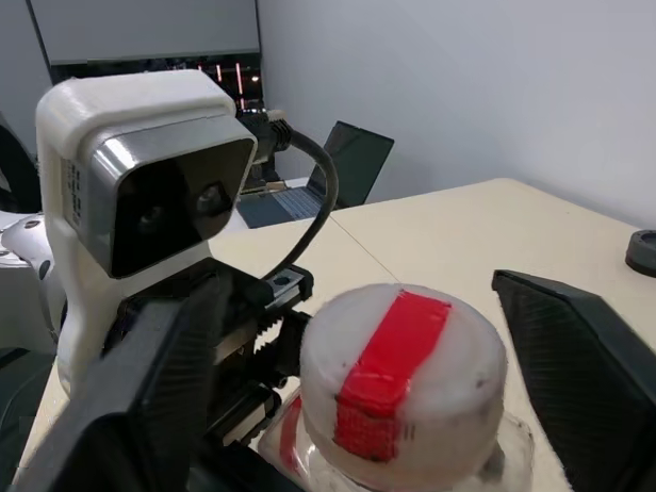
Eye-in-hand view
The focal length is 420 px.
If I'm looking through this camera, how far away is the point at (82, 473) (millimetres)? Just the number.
51

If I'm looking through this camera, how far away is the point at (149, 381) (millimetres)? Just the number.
59

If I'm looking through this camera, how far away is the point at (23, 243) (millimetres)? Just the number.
158

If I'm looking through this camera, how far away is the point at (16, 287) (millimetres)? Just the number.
154

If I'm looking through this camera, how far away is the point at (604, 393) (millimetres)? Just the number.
65

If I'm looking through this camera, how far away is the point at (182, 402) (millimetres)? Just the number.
68

